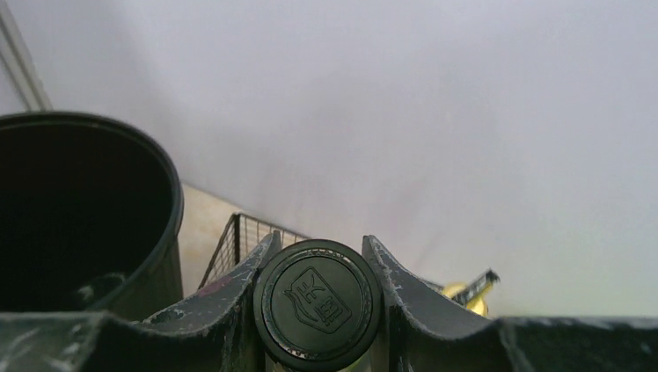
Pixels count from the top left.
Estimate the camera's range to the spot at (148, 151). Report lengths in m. 0.371
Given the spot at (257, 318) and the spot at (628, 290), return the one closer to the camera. spot at (257, 318)
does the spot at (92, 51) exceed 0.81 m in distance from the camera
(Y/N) N
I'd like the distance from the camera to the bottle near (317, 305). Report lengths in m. 0.089
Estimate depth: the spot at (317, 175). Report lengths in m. 0.553
